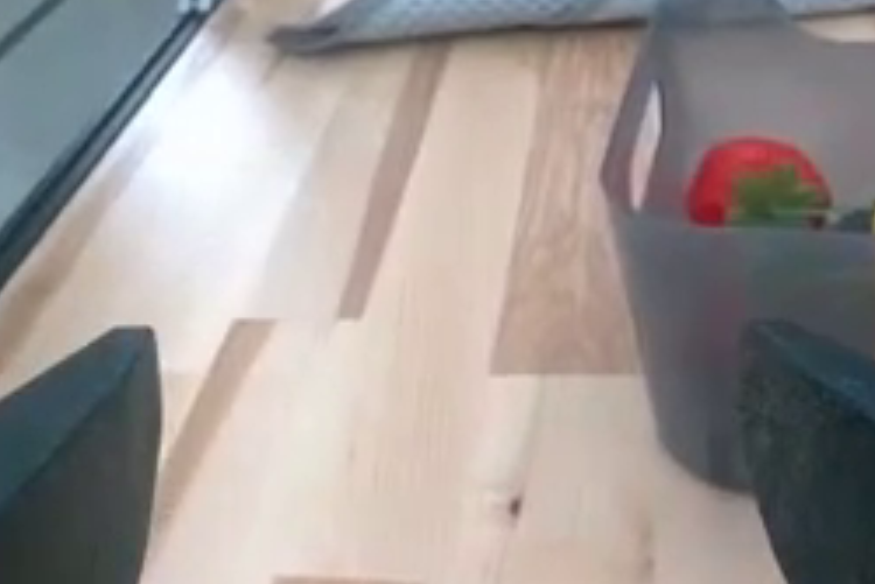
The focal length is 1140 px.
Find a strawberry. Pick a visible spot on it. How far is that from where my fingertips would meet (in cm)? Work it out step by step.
Where the fingertips would meet: pixel (452, 365), depth: about 10.9 cm
Strawberry: pixel (754, 187), depth: about 31.6 cm
Ahead = object depth - fingertip depth = 31.6 - 10.9 = 20.7 cm
Right of the fingertips: about 10.4 cm
Down from the fingertips: about -1.4 cm
Total distance = sqrt(ahead^2 + right^2 + down^2) = sqrt(20.7^2 + 10.4^2 + (-1.4)^2) = 23.2 cm
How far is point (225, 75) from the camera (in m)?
0.537
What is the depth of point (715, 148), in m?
0.335
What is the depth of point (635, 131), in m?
0.286
